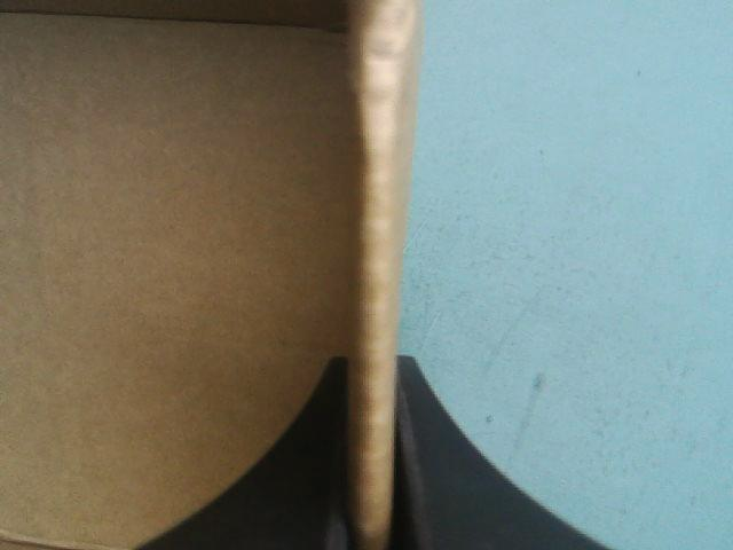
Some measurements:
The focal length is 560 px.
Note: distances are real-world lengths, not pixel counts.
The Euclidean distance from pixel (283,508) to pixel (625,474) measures 0.333 meters.
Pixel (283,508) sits 0.067 meters from the camera.
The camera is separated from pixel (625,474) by 0.338 meters.
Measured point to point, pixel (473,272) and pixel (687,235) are 0.140 meters apart.
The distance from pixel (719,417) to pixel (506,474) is 0.135 meters.
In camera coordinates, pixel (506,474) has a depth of 0.334 meters.
